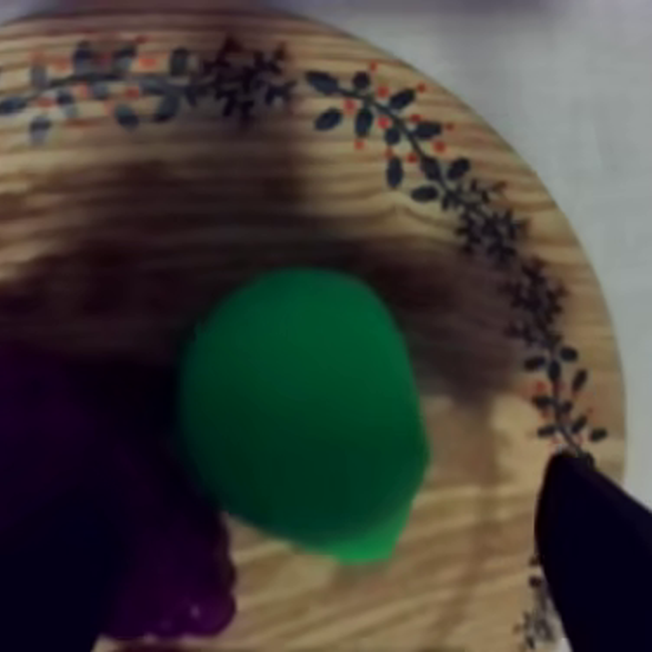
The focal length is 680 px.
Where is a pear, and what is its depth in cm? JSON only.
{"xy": [304, 417], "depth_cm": 13.9}
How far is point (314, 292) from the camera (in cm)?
14.4
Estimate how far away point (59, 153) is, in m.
0.152
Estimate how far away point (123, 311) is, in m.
0.172
